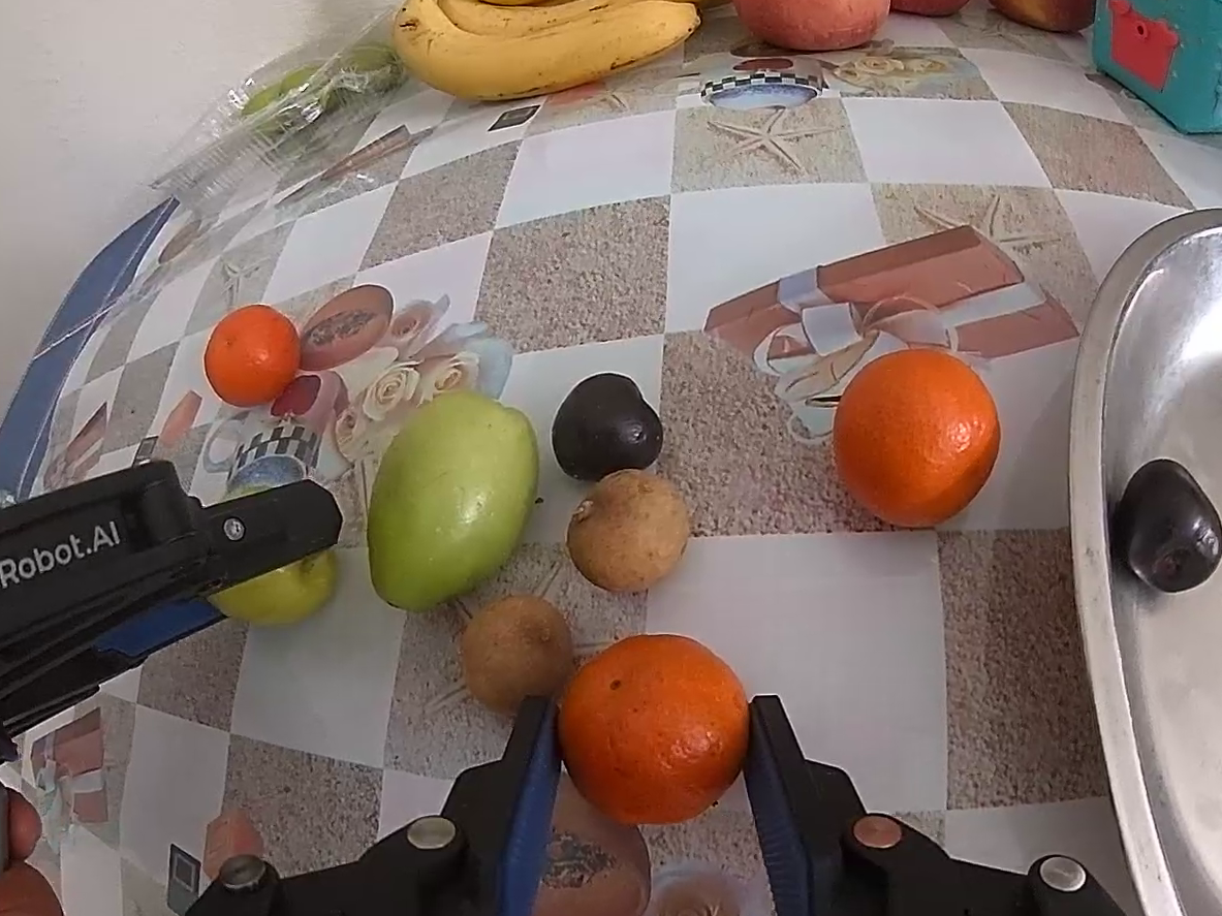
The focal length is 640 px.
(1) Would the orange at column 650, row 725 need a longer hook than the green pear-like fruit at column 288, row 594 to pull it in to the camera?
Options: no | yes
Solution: no
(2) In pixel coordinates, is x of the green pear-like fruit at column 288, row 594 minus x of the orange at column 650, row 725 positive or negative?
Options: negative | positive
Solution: negative
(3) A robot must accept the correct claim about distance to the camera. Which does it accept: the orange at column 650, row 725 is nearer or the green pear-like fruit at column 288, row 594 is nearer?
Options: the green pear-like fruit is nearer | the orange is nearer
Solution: the orange is nearer
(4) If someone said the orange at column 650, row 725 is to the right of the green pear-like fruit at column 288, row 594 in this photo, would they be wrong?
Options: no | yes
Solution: no
